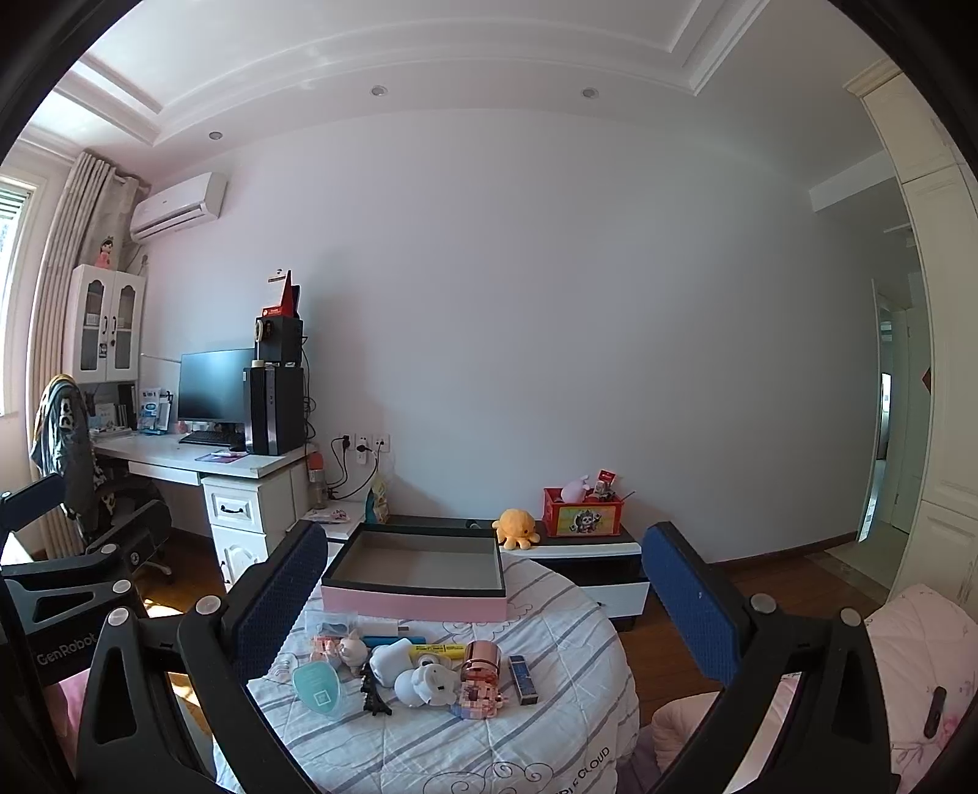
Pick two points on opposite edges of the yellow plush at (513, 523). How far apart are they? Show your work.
Real size ≈ 17.4 cm
Edge pixels: (508, 509), (523, 549)
Size in pixels = √((523 − 508)² + (549 − 509)²) = 43 px
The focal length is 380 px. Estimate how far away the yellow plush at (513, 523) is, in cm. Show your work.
Depth = focal length × real size ÷ size in pixels = 380 × 17.4 ÷ 43 = 153.8 cm
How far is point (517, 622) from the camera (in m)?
0.500
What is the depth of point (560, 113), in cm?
158.4
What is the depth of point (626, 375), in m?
1.700
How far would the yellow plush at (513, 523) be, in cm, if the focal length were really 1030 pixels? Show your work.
Depth = focal length × real size ÷ size in pixels = 1030 × 17.4 ÷ 43 = 416.8 cm
